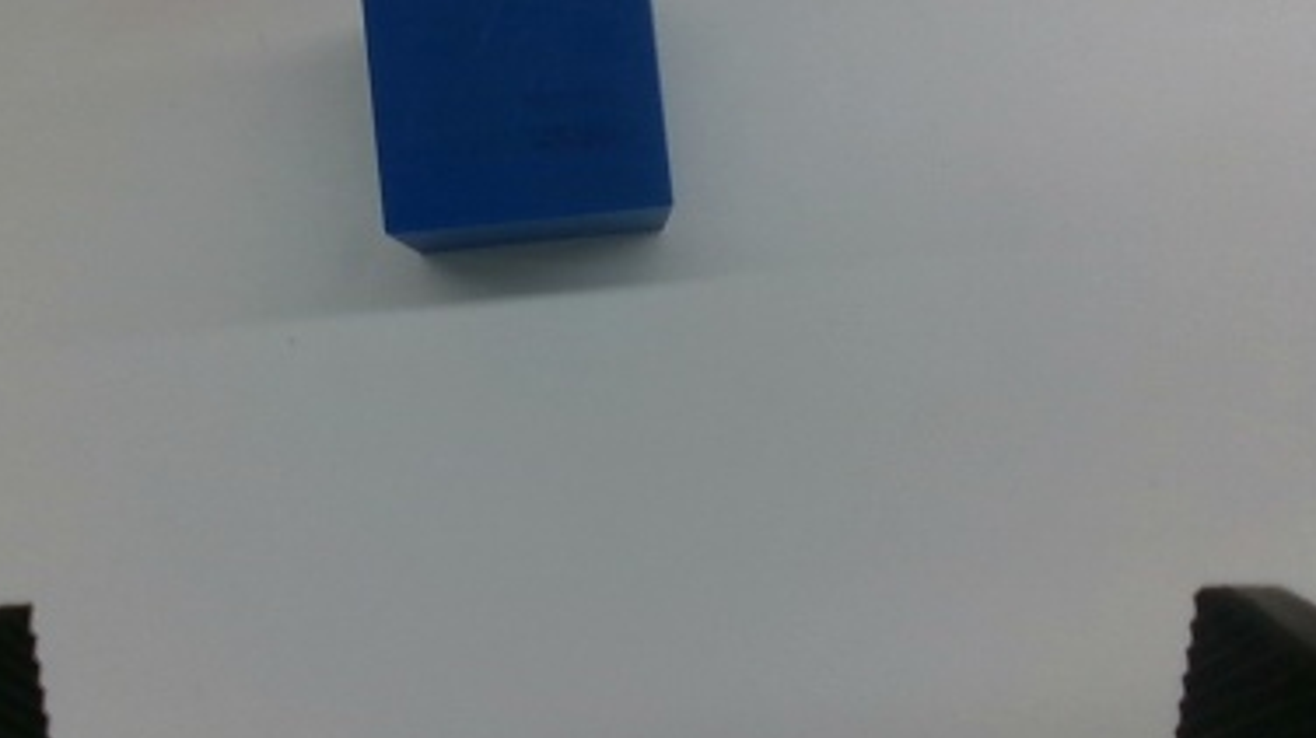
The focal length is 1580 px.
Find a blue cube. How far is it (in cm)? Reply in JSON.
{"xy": [509, 22], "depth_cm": 26.5}
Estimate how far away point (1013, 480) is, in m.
0.305
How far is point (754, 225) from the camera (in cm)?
31.0
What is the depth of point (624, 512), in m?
0.308
